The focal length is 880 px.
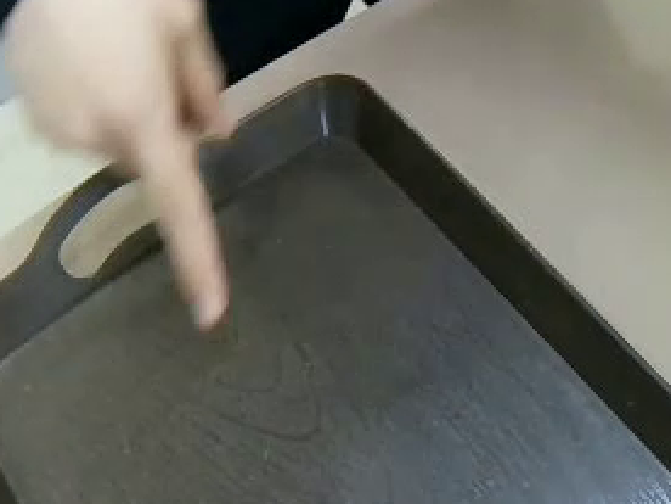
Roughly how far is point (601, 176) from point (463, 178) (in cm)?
8.6

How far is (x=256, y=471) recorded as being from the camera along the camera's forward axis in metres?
0.395

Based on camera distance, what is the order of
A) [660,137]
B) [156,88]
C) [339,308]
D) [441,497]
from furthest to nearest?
[660,137], [339,308], [441,497], [156,88]

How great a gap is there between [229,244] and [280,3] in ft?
1.074

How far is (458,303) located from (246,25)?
39.2cm

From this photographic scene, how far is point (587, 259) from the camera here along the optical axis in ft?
1.427

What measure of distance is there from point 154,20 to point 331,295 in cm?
16.1

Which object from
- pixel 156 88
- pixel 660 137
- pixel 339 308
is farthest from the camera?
pixel 660 137

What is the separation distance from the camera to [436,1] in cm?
53.8

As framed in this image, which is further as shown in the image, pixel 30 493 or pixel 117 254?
pixel 117 254

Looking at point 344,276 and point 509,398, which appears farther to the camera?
point 344,276

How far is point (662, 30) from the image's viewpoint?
1.674 feet

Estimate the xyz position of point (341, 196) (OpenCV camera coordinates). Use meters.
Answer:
(0.003, -0.029, 0.463)

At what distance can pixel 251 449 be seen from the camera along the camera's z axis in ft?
1.314

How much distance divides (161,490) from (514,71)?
30.4 cm

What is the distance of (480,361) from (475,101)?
16.3 centimetres

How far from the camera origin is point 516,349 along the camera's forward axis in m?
0.409

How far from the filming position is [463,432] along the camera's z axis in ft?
1.288

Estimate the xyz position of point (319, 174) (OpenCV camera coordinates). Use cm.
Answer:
(-0.9, -4.2, 47.1)

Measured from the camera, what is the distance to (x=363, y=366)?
41.4cm

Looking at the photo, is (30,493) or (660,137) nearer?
(30,493)

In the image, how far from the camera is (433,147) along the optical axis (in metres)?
0.480

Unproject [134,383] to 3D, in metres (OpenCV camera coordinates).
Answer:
(-0.100, 0.063, 0.424)
